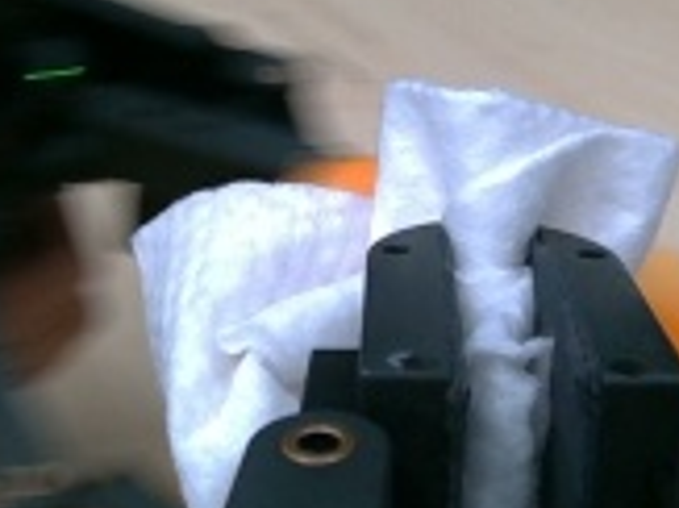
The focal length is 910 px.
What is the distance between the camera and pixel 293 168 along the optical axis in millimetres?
179

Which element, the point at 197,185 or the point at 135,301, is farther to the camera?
the point at 135,301

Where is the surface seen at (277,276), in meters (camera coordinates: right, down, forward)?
(-0.008, 0.003, 0.115)

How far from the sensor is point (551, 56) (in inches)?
16.05

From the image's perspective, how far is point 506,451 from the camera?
0.286 ft

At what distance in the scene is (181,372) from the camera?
4.30 inches

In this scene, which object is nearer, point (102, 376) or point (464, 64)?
point (102, 376)

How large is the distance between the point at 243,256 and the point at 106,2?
0.298 ft

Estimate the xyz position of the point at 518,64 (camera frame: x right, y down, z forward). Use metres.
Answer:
(0.082, -0.086, 0.406)

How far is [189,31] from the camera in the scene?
18.4 centimetres

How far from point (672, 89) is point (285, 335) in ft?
1.077

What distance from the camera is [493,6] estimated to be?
447mm

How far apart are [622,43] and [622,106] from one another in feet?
0.166

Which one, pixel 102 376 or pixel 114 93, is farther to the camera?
pixel 102 376

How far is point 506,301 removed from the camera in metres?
0.100

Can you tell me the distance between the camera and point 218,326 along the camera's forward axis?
0.358ft

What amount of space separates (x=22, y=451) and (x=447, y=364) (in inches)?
3.34
